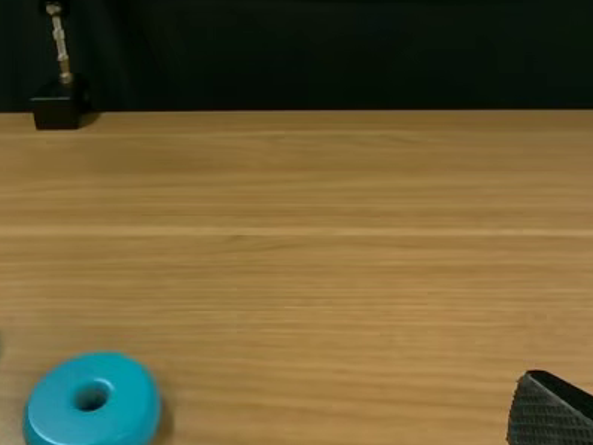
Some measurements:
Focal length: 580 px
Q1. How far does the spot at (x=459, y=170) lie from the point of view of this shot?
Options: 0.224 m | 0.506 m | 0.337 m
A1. 0.506 m

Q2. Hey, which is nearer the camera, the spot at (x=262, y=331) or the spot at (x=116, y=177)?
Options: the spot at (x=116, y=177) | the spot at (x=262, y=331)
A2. the spot at (x=262, y=331)

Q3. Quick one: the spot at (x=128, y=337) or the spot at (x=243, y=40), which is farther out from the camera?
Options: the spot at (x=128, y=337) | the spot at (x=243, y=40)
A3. the spot at (x=243, y=40)

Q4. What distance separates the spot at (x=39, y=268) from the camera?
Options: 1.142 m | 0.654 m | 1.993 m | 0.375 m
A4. 0.375 m

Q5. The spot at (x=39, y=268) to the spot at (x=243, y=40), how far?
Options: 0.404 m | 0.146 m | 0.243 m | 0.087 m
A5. 0.404 m

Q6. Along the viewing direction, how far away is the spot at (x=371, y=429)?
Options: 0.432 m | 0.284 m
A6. 0.284 m

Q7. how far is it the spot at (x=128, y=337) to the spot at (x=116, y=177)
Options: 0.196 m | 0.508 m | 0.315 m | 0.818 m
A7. 0.196 m

